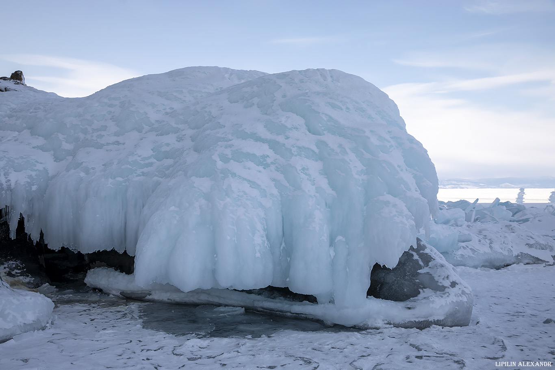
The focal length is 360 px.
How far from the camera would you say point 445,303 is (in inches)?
152

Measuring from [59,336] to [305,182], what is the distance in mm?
2689

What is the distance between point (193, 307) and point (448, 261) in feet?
18.7

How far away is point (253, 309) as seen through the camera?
4367 mm

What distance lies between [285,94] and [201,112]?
1.24 metres

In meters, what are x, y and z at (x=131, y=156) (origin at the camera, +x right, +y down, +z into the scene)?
(-1.92, -0.37, 4.77)

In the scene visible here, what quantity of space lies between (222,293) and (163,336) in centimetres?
120

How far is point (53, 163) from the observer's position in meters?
5.13

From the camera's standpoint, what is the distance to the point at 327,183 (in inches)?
153

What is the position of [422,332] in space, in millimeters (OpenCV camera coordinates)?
(1422, 1444, 3564)

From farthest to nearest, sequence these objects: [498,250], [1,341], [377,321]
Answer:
[498,250] > [377,321] > [1,341]

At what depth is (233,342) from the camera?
322 centimetres

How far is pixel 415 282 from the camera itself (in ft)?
14.0

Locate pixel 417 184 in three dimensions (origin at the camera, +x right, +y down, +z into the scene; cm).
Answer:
(158, -1, 409)

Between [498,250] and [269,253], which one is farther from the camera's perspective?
[498,250]

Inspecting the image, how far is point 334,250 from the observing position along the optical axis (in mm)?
3688

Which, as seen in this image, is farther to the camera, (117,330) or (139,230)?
(139,230)

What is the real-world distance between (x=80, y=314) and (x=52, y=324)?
0.41 meters

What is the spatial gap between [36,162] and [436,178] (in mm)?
5263

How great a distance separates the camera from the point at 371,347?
312 centimetres

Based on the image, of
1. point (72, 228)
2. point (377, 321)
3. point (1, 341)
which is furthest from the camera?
point (72, 228)

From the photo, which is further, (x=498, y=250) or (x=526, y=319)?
(x=498, y=250)

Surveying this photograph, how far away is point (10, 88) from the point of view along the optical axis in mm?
8125
